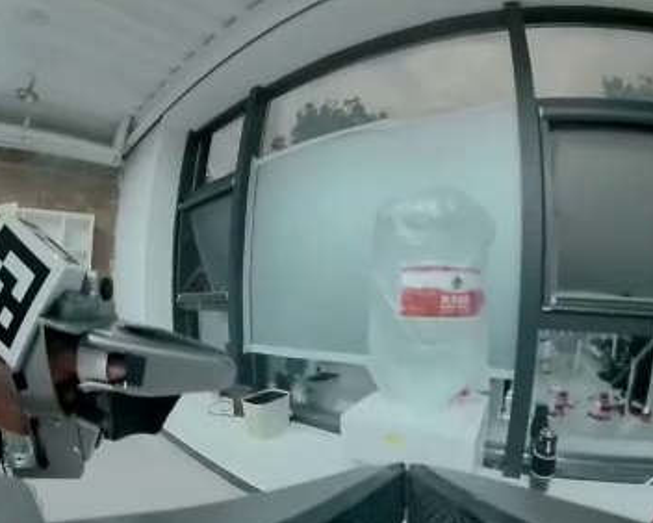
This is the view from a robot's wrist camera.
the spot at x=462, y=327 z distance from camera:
19 in
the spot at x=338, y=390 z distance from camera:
58 in
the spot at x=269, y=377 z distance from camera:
72 in
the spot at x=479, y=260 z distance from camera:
20 in
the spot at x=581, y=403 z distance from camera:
30 in
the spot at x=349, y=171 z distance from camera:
58 in
